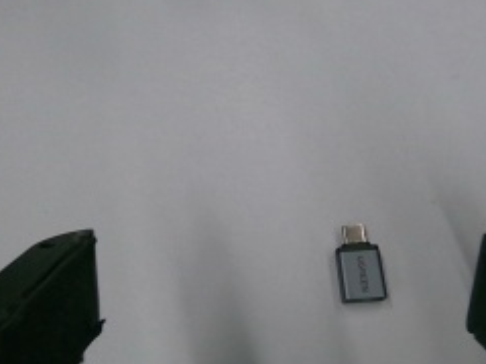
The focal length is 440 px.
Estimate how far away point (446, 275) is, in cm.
15.1
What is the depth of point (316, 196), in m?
0.16
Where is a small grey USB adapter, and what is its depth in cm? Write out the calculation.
Location: (358, 253)
Edge pixels: (339, 266), (381, 260)
Span in pixels = √((381 − 339)² + (266 − 260)²) = 42 px
Actual span ≈ 1.4 cm
Distance = focal length × actual span ÷ span in pixels = 440 × 1.4 ÷ 42 = 14.7 cm
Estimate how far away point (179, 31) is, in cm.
19.6
